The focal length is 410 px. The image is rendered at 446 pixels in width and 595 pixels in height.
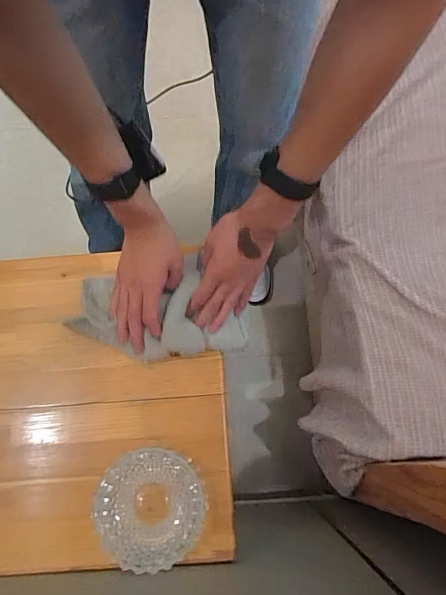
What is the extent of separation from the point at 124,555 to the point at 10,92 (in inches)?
19.31

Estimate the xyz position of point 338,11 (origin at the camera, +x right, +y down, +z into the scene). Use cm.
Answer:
(9.0, -22.2, 31.8)

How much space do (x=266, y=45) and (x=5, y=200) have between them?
3.702 feet

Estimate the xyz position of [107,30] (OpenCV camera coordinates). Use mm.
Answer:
(-148, -341, 523)

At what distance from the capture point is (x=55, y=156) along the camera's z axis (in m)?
1.49

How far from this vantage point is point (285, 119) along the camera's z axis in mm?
689

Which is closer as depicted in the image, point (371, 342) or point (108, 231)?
point (371, 342)

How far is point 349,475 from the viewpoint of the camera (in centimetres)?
64.5

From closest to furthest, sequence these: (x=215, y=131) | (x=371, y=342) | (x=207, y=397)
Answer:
(x=207, y=397) → (x=371, y=342) → (x=215, y=131)

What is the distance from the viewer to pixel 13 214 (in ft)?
4.50

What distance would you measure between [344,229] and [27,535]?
0.62 meters

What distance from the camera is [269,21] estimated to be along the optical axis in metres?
0.54

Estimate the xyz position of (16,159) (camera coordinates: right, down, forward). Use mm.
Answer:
(-716, -476, 1417)

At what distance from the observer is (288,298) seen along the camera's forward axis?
3.927ft

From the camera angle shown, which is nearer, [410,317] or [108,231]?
[410,317]

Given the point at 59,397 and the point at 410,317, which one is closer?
the point at 59,397

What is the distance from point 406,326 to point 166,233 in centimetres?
37.5

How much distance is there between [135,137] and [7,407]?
38.7 centimetres

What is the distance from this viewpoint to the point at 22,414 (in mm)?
543

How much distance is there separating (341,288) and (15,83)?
51.2cm

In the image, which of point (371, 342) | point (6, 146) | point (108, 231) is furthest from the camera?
point (6, 146)

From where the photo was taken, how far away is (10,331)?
0.57m

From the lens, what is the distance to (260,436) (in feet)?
3.52
